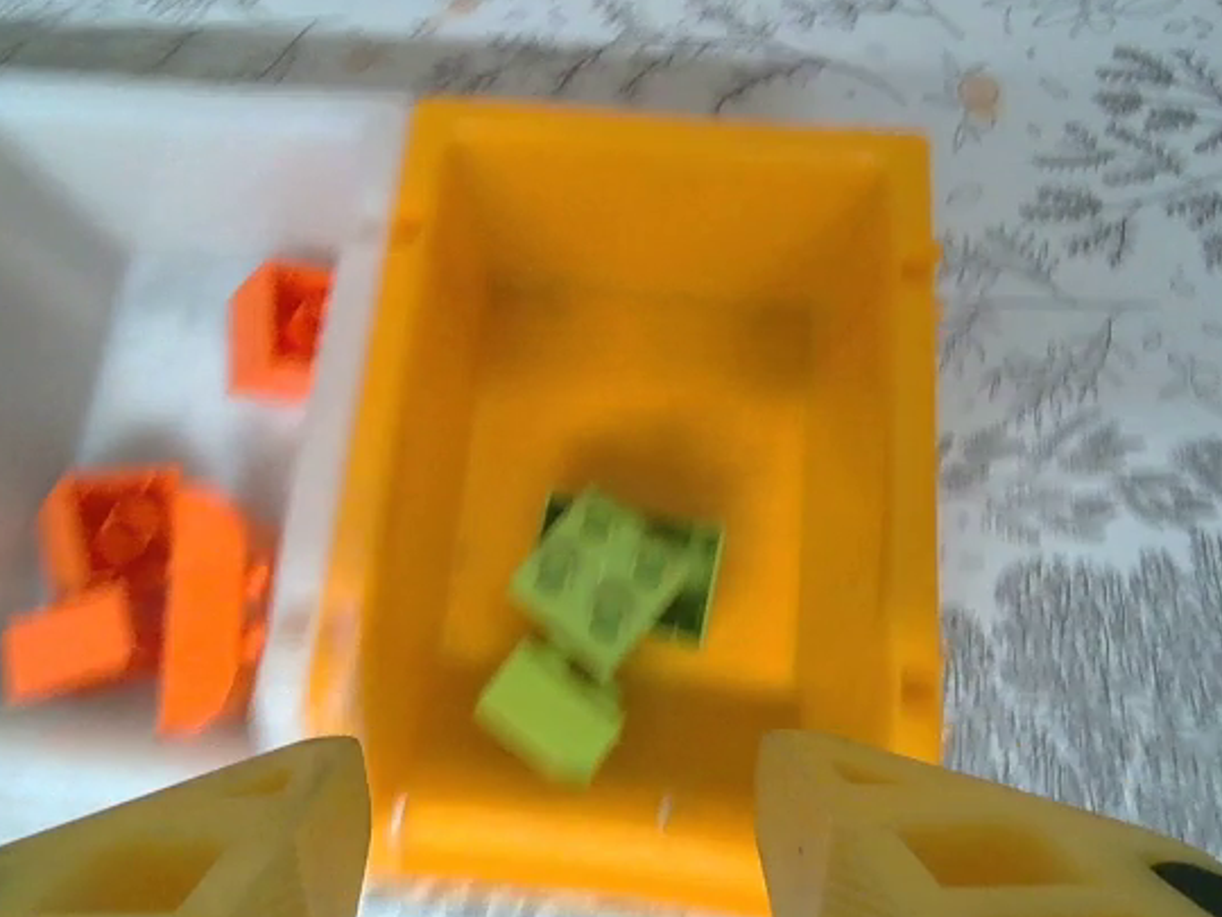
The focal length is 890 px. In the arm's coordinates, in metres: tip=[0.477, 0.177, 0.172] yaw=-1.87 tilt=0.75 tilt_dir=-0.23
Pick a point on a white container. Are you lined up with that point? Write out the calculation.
White container: at (48, 168)
Where the gripper would land, going straight down: (593, 746)
Offset right in the image: about -0.143 m
Offset up in the image: about 0.151 m
Image right, in the arm's axes = (cos(yaw), sin(yaw)) = (cos(-1.87), sin(-1.87)) = (-0.295, -0.956)
Image up, in the arm's axes = (-sin(yaw), cos(yaw)) = (0.956, -0.295)
Move = offset right * image right + offset up * image up = -0.143 * (-0.295, -0.956) + 0.151 * (0.956, -0.295) = (0.187, 0.092) m
Goal = tip + move = (0.477, 0.177) + (0.187, 0.092) = (0.664, 0.269) m
Length of the move = sqrt(0.187^2 + 0.092^2) = 0.208 m
Lined up (within 0.02 m)? 0.208 >= 0.02, so no
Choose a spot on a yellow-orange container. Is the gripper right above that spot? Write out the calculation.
Yellow-orange container: at (659, 123)
Where the gripper would land, going straight down: (593, 746)
Offset right in the image: about 0.020 m
Offset up in the image: about 0.137 m
Image right, in the arm's axes = (cos(yaw), sin(yaw)) = (cos(-1.87), sin(-1.87)) = (-0.295, -0.956)
Image up, in the arm's axes = (-sin(yaw), cos(yaw)) = (0.956, -0.295)
Move = offset right * image right + offset up * image up = 0.020 * (-0.295, -0.956) + 0.137 * (0.956, -0.295) = (0.125, -0.060) m
Goal = tip + move = (0.477, 0.177) + (0.125, -0.060) = (0.602, 0.117) m
Length of the move = sqrt(0.125^2 + (-0.060)^2) = 0.139 m
Lined up (within 0.02 m)? 0.139 >= 0.02, so no
